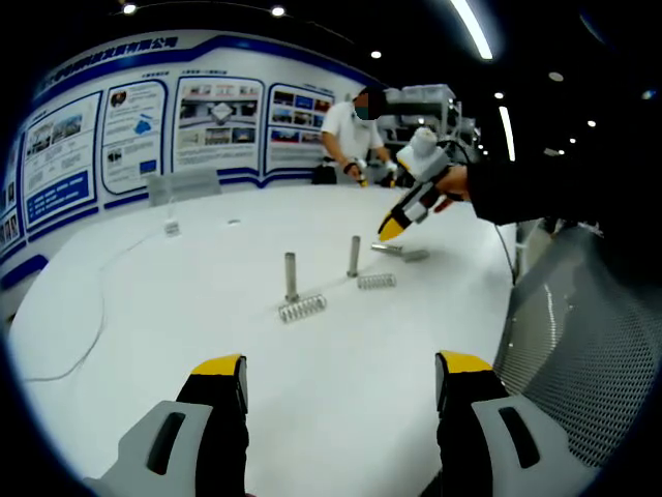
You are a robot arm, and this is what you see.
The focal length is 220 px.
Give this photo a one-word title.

Workbench

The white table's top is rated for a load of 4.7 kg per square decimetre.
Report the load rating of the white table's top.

The white table's top is rated for 4.7 kg per square decimetre.

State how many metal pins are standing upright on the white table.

Two pins

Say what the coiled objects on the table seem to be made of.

Metal wire

how about the surface at 309,213, is it farther than 100 centimeters from the camera
Return a boolean.

False

